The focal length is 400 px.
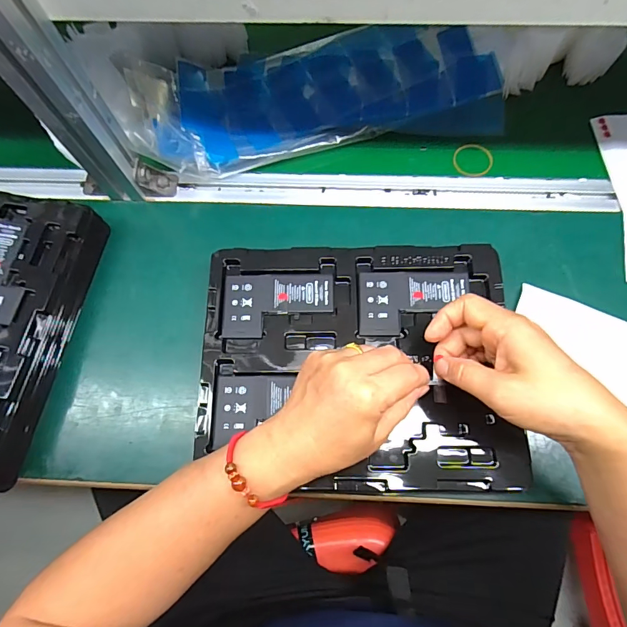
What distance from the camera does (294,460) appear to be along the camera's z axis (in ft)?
0.900

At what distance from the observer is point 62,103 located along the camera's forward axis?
0.331 metres

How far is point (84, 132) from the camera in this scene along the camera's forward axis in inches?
14.21

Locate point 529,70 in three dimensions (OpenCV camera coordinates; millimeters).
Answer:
(256, -287, 473)

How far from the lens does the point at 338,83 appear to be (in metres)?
0.479

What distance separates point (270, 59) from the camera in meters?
0.500

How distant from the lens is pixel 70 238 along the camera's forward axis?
397mm

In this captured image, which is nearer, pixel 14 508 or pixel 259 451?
pixel 259 451

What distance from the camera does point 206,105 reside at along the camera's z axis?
46.3 centimetres

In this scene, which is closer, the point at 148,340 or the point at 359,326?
the point at 359,326

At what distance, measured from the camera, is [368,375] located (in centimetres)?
27.0

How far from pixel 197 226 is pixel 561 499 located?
45.4 cm

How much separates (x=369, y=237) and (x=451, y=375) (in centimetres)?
19.6

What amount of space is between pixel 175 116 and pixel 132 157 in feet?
0.211

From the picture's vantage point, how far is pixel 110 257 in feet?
1.441

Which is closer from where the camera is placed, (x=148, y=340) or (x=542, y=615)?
(x=148, y=340)

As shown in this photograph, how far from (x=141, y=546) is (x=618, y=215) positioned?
55.2cm

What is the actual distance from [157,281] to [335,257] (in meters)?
0.195

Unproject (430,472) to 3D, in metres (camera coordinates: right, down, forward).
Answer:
(0.095, 0.129, 0.325)

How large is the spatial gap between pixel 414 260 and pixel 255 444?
0.222 m

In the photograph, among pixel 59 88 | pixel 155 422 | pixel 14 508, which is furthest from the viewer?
pixel 14 508

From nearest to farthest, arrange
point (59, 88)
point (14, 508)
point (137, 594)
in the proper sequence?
point (137, 594), point (59, 88), point (14, 508)

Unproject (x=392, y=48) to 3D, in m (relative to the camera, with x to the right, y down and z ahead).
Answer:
(0.097, -0.326, 0.492)
